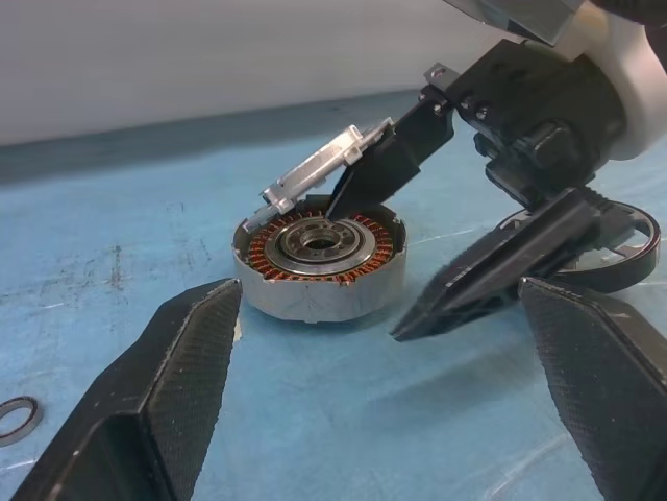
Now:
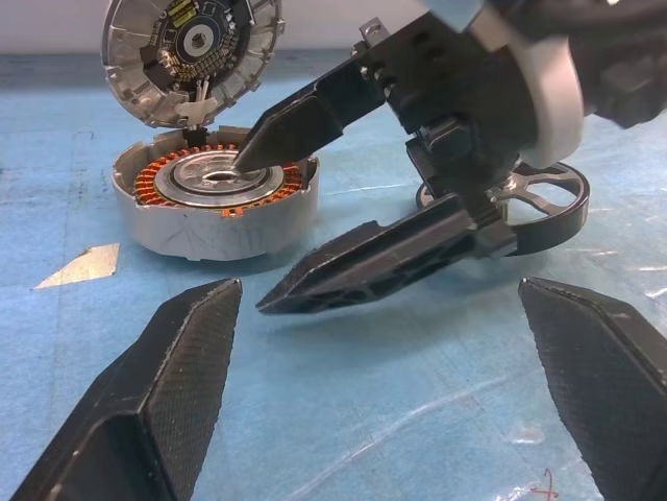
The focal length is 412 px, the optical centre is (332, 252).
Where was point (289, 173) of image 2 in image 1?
[378, 235]
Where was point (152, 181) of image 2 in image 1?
[263, 253]
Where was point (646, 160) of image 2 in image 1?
out of view
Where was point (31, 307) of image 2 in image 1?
hidden
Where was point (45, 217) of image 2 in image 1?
[168, 289]
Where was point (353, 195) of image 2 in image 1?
[429, 246]
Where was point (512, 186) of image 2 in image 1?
hidden
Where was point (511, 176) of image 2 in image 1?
hidden
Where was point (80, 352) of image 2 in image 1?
[236, 412]
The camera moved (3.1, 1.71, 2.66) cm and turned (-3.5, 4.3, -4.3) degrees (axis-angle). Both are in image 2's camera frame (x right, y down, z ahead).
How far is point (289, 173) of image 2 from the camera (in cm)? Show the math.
Same point in image 1: (378, 235)
Lens distortion: small
Corrected for the turn = (378, 235) rotated by (3.5, -4.3, 4.3) degrees = (349, 212)
Shift in x = 349 - 289 = 60 px
Pixels from centre = 349 - 332 = 17 px
Depth = (focal length * move right - pixels from centre * move ahead) / shift = (412 * 3.1 - 17 * 2.66) / 60 = (1277.2 - 45.22) / 60 = 1231.98 / 60 = 20.5 cm
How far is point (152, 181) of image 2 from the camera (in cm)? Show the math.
Same point in image 1: (263, 253)
Lens distortion: small
Corrected for the turn = (263, 253) rotated by (3.5, -4.3, 4.3) degrees = (232, 221)
Shift in x = 232 - 152 = 80 px
Pixels from centre = 232 - 332 = -100 px
Depth = (focal length * move right - pixels from centre * move ahead) / shift = (412 * 3.1 - (-100) * 2.66) / 80 = (1277.2 - (-266)) / 80 = 1543.2 / 80 = 19.3 cm
